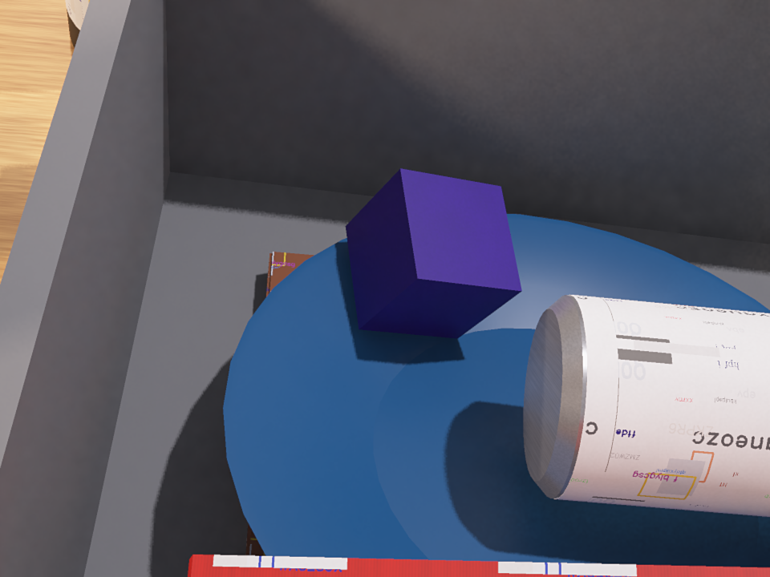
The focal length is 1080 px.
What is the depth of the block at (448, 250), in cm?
33.5
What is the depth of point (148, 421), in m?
0.33
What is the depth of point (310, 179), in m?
0.40
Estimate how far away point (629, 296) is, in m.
0.36
